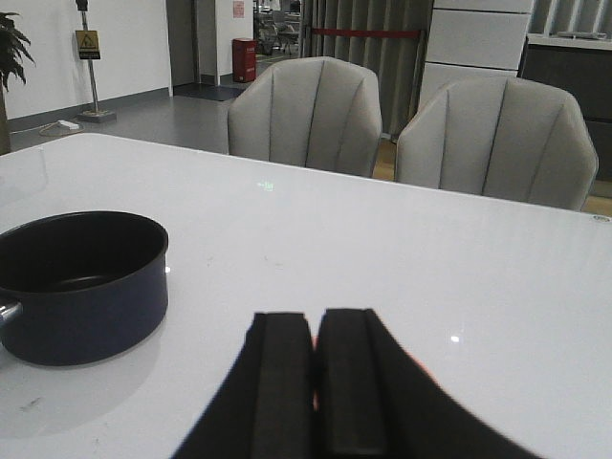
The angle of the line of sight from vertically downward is 64°.
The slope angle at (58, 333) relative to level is 87°.
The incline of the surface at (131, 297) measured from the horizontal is 80°.
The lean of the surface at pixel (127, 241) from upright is 2°.
